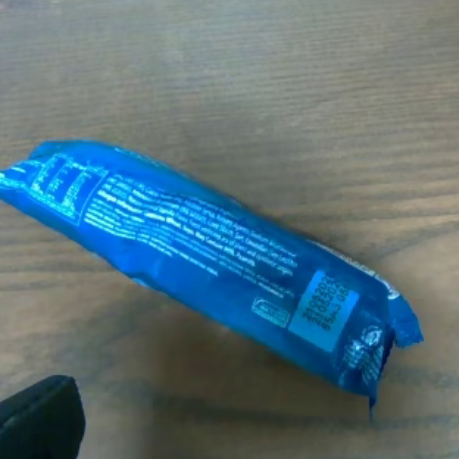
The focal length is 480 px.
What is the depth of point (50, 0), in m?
0.28
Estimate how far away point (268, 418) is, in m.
0.18
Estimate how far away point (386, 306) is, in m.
0.17
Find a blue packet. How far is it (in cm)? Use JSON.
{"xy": [174, 234], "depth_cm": 17.6}
